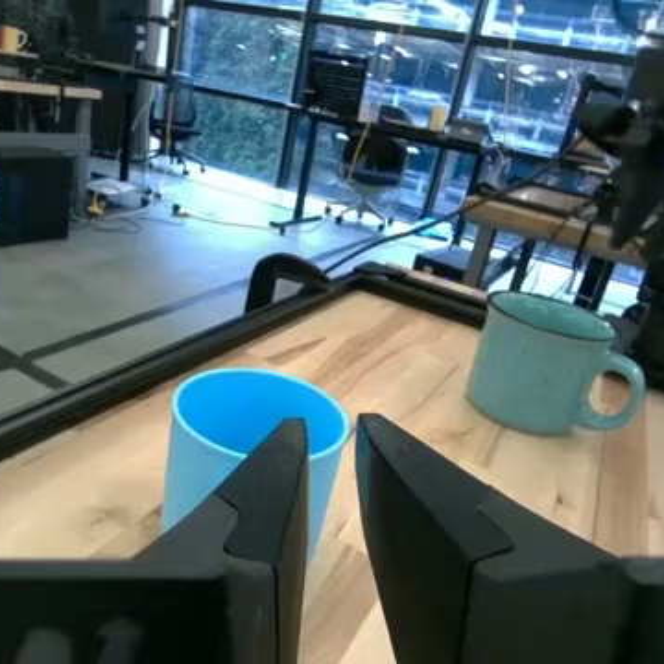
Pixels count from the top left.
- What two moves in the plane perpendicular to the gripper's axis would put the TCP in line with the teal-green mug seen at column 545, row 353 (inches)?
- right: 8.3 in and down: 4.8 in
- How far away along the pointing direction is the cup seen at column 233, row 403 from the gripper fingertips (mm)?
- 199 mm
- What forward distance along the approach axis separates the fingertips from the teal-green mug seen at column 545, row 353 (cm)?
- 35.7 cm
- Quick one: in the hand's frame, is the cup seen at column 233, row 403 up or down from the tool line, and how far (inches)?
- down: 3.5 in
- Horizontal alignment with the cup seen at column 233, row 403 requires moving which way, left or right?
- left
